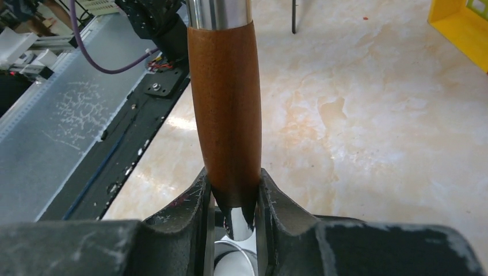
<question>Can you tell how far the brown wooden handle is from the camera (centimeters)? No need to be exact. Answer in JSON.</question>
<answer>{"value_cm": 8}</answer>
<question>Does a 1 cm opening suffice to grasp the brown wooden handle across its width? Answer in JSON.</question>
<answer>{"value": false}</answer>
